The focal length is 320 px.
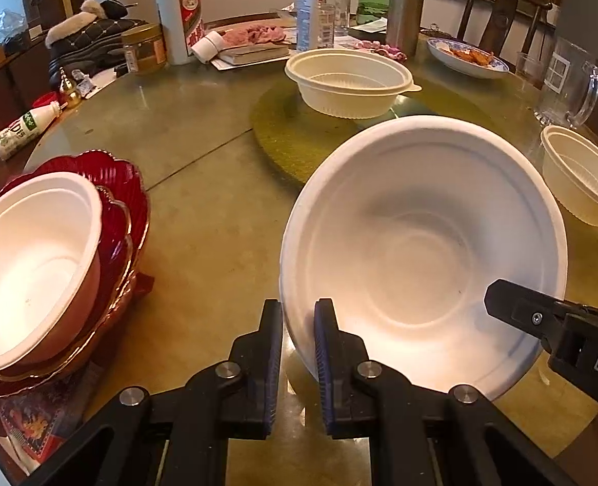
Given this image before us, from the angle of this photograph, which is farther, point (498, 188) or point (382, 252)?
point (382, 252)

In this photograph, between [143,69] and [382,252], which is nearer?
[382,252]

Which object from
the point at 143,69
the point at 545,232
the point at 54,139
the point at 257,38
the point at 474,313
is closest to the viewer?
the point at 545,232

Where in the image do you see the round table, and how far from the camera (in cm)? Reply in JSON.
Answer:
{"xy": [210, 218], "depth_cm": 27.7}

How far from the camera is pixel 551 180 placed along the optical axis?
25.2 centimetres

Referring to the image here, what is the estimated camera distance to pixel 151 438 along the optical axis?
63 millimetres

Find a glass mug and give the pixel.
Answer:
(568, 85)

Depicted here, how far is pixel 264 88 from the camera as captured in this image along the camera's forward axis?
1.415ft

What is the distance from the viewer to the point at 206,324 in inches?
8.53

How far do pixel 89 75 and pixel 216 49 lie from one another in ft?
1.053

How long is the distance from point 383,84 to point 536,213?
311 millimetres

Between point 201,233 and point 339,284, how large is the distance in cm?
15.8

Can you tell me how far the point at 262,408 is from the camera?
72mm

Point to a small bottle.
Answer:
(25, 130)

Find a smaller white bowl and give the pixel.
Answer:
(20,269)

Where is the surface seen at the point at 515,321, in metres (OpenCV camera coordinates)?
(0.098, 0.037, 0.116)

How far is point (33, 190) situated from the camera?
177 mm

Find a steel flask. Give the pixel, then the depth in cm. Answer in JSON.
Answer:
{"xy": [405, 7], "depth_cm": 44.1}

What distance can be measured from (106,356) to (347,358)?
0.195 m

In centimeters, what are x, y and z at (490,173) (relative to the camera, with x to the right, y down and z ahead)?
(9.1, -3.2, 12.8)

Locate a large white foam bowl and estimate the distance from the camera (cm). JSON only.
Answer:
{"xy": [419, 249], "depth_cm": 16.3}

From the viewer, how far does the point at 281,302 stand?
4.96 inches

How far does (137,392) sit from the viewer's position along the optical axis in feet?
0.221
